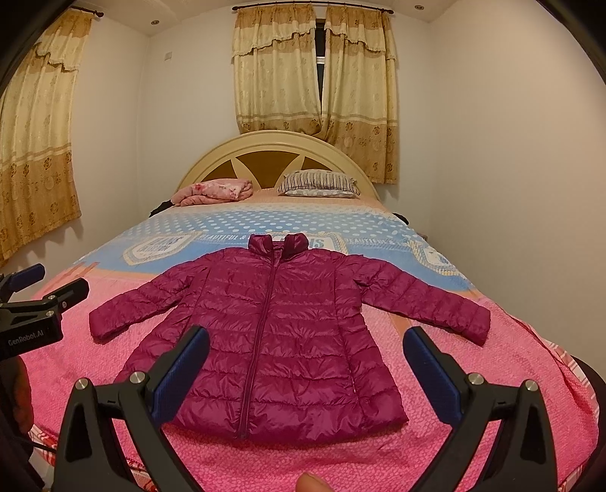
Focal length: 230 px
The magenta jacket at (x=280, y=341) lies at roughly thirty-eight centimetres from the camera.
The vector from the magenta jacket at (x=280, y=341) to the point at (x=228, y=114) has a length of two hundred sixteen centimetres.
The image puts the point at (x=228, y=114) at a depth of one hundred seventy-eight centimetres.
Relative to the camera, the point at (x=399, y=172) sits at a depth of one hundred ninety-three centimetres.
